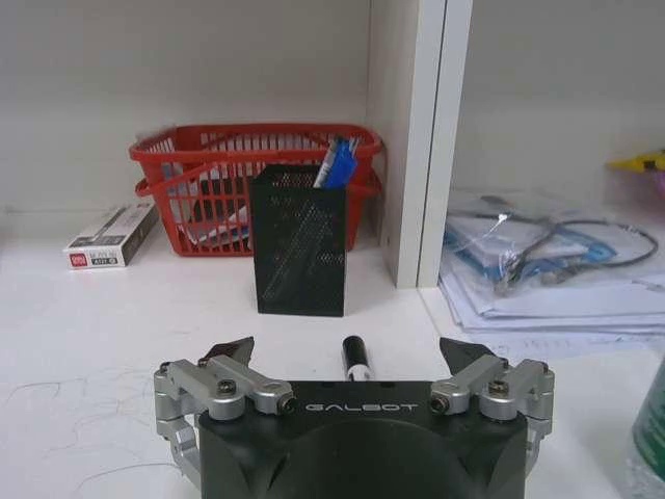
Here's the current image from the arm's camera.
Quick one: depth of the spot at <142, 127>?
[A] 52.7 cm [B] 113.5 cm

[A] 52.7 cm

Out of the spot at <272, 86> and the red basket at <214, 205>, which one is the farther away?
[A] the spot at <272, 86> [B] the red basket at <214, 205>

[A] the spot at <272, 86>

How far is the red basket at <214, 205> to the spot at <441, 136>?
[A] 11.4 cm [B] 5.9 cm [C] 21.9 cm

[C] 21.9 cm

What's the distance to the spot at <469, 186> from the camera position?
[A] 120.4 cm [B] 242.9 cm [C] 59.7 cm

[C] 59.7 cm

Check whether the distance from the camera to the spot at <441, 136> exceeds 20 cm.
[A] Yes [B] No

[A] Yes

